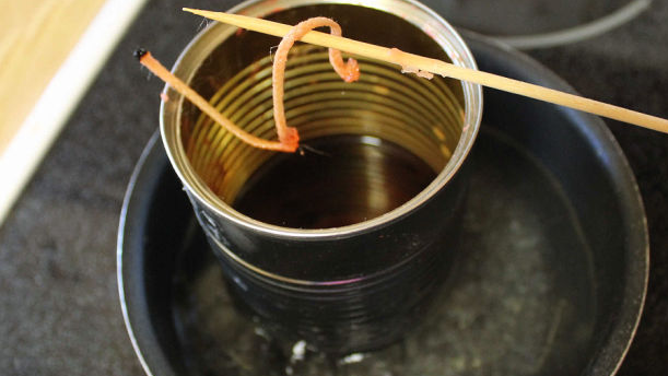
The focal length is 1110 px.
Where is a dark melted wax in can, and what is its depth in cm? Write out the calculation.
Pixel: (335, 184)
Edges: (234, 203), (431, 168)
Apparent size = sqrt((431 - 234)^2 + (203 - 168)^2) = 200 px
Actual size ≈ 5.9 cm
Depth = focal length * actual size / apparent size = 1110 * 5.9 / 200 = 32.7 cm
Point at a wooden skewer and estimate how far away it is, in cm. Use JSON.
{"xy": [494, 83], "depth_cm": 25.5}
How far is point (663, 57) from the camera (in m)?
0.408
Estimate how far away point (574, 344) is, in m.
0.323
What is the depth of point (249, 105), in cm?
30.7
